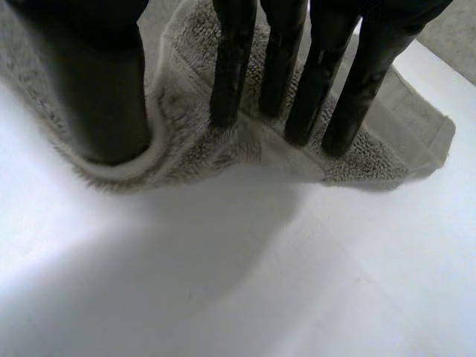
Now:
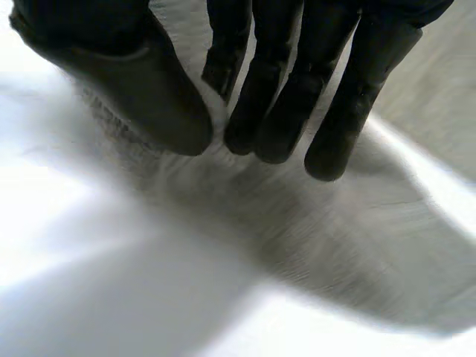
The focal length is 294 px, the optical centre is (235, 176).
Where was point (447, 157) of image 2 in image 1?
[428, 37]
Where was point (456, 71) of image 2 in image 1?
out of view
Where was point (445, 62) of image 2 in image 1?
out of view
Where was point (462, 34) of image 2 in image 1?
out of view
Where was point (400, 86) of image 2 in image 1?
out of view
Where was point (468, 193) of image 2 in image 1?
[436, 75]
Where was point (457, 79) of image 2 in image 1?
out of view
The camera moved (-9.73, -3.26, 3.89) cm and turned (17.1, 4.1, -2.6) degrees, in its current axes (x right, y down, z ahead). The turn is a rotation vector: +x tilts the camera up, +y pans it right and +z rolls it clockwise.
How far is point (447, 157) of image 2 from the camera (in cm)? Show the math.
Match in image 1: (428, 37)
Lens distortion: small
With the camera's turn undone = (428, 37) rotated by (-17.1, -4.1, 2.6) degrees = (389, 144)
Shift in x = 389 - 447 = -58 px
Pixels from centre = 389 - 235 = 154 px
Depth = (focal length × move right - pixels from centre × move ahead) / shift = (294 × (-9.73) - 154 × 3.89) / (-58) = (-2860.62 - 599.06) / (-58) = -3459.68 / (-58) = 59.6 cm
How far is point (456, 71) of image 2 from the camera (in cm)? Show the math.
Match in image 1: out of view, so can't triangulate
Depth by eye ≈ 56.0 cm
